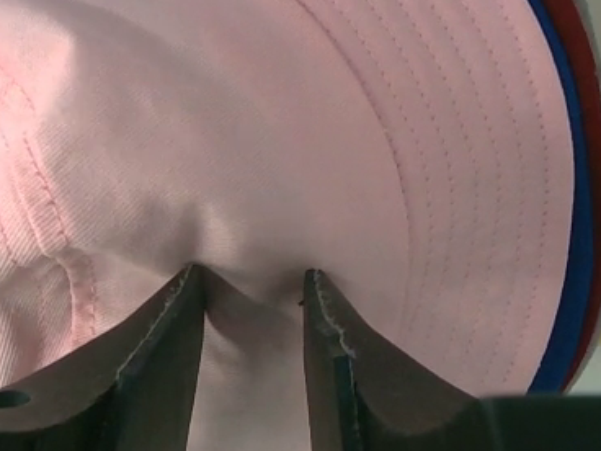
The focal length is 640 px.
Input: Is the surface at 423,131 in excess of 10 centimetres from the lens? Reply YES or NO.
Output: YES
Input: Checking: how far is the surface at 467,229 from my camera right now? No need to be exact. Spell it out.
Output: Eighteen centimetres
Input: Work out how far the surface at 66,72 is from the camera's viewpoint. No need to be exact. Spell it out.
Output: Thirteen centimetres
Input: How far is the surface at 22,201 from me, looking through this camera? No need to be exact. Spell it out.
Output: Thirteen centimetres
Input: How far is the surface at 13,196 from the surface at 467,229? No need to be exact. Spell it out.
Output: Eleven centimetres
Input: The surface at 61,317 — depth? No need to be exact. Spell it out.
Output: Fourteen centimetres
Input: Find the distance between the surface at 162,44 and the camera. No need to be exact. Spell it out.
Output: Fifteen centimetres
